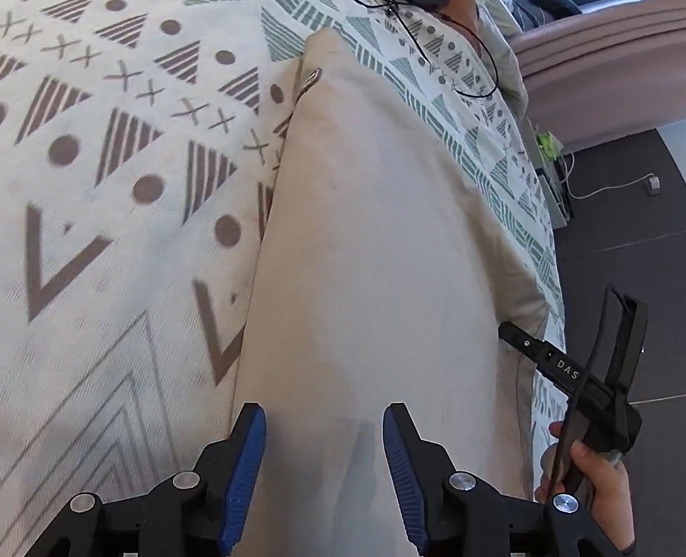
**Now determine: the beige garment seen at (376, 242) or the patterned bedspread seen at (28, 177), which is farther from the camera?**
the beige garment

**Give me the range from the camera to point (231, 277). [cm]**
15.0 cm

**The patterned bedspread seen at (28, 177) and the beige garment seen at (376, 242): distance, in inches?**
6.5 in

